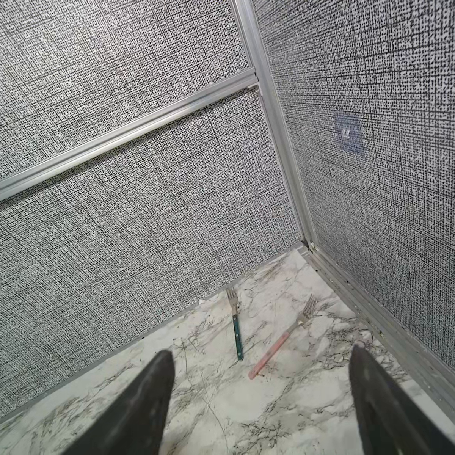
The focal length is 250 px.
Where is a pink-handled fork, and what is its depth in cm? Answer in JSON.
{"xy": [305, 315], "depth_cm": 60.2}
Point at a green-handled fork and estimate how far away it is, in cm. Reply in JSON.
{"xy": [232, 296], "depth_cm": 73.4}
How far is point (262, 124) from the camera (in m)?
0.678
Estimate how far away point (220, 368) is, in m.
0.573
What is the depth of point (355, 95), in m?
0.370
